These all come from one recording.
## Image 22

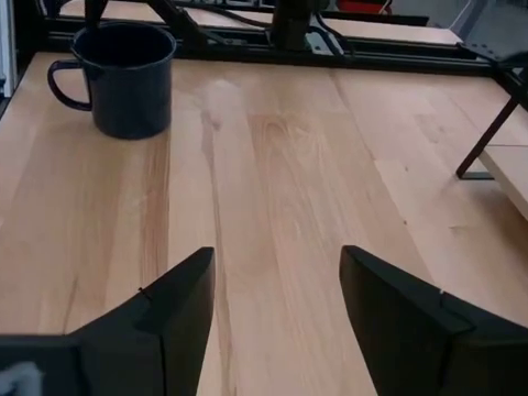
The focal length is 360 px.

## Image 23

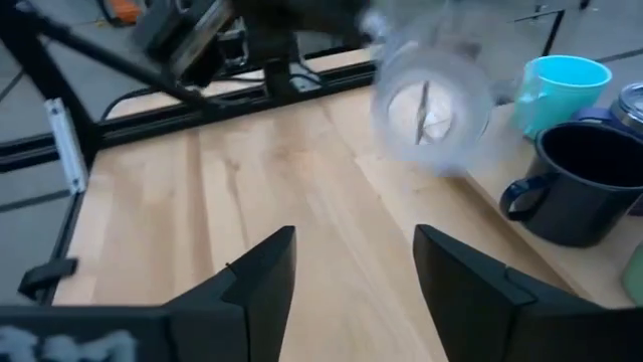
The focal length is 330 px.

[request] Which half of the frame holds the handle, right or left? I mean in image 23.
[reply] Right
